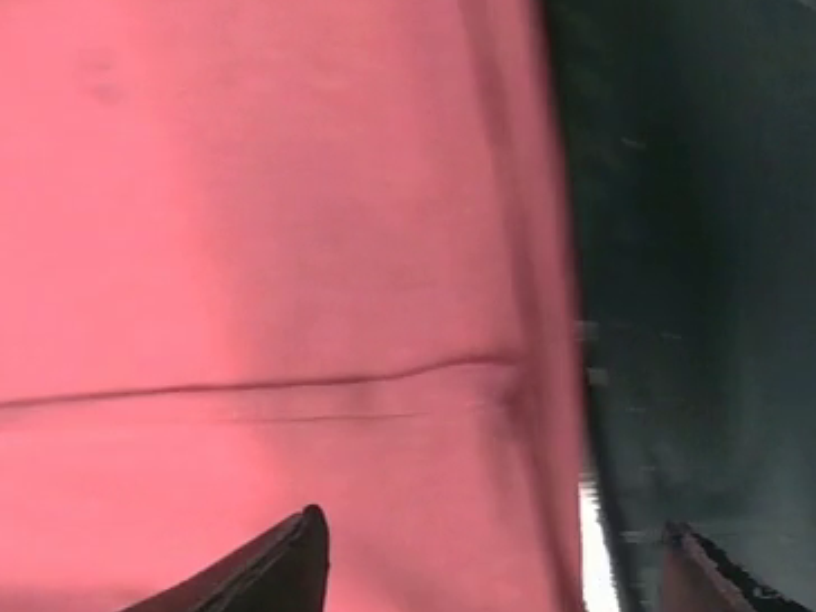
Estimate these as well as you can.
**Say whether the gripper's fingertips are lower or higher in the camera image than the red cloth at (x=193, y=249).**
lower

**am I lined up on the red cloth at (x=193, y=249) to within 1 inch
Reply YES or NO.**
NO

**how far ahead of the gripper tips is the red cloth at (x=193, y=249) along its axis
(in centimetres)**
10.2 centimetres

